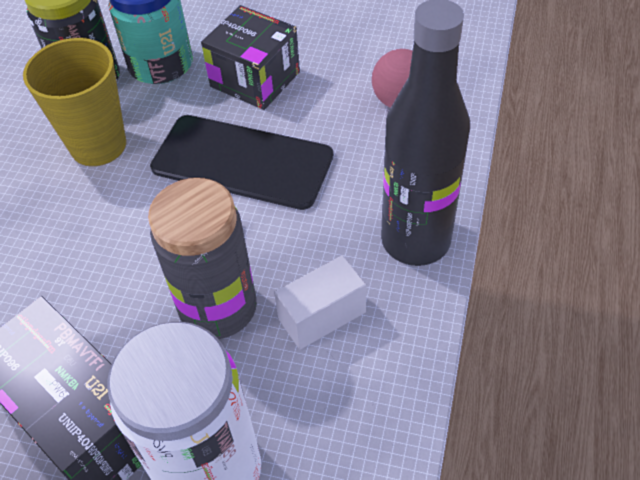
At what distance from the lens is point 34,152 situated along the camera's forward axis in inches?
29.08

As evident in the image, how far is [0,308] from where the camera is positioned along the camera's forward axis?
63.6 cm

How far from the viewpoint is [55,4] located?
690 millimetres

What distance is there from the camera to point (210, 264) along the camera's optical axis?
1.725ft

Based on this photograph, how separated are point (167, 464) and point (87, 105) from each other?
0.342 metres

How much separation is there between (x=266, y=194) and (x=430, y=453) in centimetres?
26.7

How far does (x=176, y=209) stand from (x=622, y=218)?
131.1 cm

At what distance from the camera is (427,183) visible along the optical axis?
1.836 feet

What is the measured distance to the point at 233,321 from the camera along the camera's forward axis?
1.945 ft

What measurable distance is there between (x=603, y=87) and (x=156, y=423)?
168.9cm

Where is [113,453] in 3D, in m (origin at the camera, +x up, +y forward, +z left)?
(-0.141, 0.512, 0.136)

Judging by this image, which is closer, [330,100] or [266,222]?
[266,222]

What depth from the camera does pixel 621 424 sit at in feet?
4.439

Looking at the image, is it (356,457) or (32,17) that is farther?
(32,17)

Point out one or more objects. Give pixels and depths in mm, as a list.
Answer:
- box [251,56]: 719 mm
- bottle [426,142]: 530 mm

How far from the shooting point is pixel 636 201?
164.0 centimetres

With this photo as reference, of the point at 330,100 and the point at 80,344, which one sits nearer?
the point at 80,344

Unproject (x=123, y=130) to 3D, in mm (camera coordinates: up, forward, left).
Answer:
(102, 723, 183)
